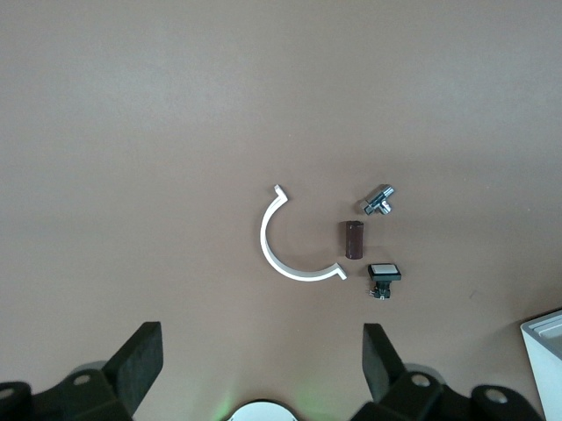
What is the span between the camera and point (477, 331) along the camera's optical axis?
644mm

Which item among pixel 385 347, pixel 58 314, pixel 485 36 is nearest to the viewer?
pixel 385 347

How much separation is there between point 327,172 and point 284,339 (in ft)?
1.077

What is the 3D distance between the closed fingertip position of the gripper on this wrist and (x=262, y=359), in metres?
0.542

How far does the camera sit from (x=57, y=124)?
21.33 inches

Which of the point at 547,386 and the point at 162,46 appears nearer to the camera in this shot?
the point at 162,46

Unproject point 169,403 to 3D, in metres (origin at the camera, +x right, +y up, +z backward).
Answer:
(-0.232, -0.385, -0.687)

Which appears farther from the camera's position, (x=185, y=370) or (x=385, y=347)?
(x=185, y=370)

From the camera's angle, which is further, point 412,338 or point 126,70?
point 412,338

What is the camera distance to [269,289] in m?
0.620

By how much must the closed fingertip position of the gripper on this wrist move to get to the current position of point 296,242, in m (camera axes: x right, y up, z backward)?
(0.032, 0.013, -0.431)

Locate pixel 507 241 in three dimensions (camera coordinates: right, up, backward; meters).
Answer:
(0.394, -0.048, -0.596)

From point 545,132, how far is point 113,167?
0.707 m

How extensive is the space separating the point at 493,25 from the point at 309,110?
0.978 ft

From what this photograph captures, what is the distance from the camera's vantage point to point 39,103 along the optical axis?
0.533 meters

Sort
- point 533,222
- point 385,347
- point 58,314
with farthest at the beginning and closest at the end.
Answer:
point 58,314 > point 533,222 > point 385,347

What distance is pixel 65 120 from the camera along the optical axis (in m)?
0.540

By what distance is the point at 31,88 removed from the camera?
52.7cm

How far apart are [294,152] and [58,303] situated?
51.7 centimetres

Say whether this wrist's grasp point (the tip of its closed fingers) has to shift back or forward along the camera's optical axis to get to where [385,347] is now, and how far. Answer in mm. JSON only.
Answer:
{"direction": "back", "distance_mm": 38}

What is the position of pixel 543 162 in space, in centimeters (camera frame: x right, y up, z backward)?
(42.9, 8.5, -55.8)

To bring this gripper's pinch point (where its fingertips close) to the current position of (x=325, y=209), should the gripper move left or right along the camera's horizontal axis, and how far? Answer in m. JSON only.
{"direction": "right", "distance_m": 0.081}

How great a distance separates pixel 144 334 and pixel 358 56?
505 mm

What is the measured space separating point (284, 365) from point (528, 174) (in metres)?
0.555

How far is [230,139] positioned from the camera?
54.9cm

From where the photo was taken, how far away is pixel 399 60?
516 mm

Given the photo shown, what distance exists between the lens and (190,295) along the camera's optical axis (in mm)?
623
